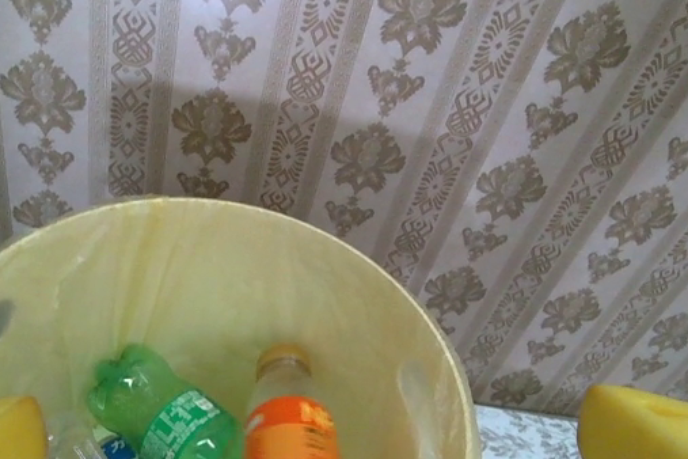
Question: how much sideways and how much vertical for the gripper to target the green bottle at (x=164, y=427)
Roughly is fine. Use a full sentence.
Answer: To aim the arm at the green bottle at (x=164, y=427), jog it 9 centimeters to the left and 20 centimeters down.

Question: Across and up/down, how far is the orange-labelled bottle at (x=293, y=455) from where the TCP is pointing? Roughly is fine. Use a full sentence.
Answer: Pointing the fingers straight at the orange-labelled bottle at (x=293, y=455) calls for a shift of 0 centimeters to the left and 17 centimeters down.

Question: How far is the bin at (x=200, y=291) laterally from where the fingertips are? Roughly is fine. Use a full sentence.
Answer: The left-right offset of the bin at (x=200, y=291) with respect to the end effector is 8 centimeters to the left.

Question: How far is the orange-labelled bottle at (x=293, y=455) beyond where the jaws currently end, along the gripper axis? Roughly is fine. Use a full sentence.
Answer: In the pointing direction, the distance still to close between the jaws and the orange-labelled bottle at (x=293, y=455) is 14 centimeters.

Question: In the direction the fingers point, how far is the green bottle at (x=164, y=427) ahead of the jaws? Roughly is fine. Use a full sentence.
Answer: Depth-wise, along the approach, the green bottle at (x=164, y=427) lies in front of the fingers by 18 centimeters.

Question: Project the fingertip-to-bin at (x=200, y=291) vector onto the approach axis: how long is it? Roughly is fine. Use a full sentence.
Answer: Moving straight along its axis, the tool tip reaches the level of the bin at (x=200, y=291) after 27 centimeters.

